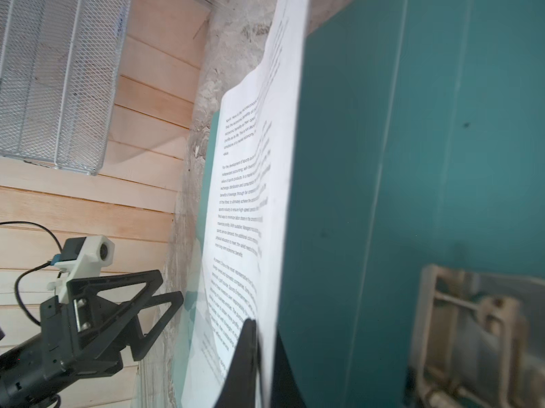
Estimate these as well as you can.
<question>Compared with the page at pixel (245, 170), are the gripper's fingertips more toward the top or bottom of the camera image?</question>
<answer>bottom</answer>
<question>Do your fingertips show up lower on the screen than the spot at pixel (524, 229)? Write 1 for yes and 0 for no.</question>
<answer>1</answer>
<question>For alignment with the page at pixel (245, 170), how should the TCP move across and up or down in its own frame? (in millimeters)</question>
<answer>left 5 mm, up 25 mm</answer>
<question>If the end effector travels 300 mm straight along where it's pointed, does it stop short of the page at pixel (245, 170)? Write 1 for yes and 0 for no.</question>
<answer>0</answer>
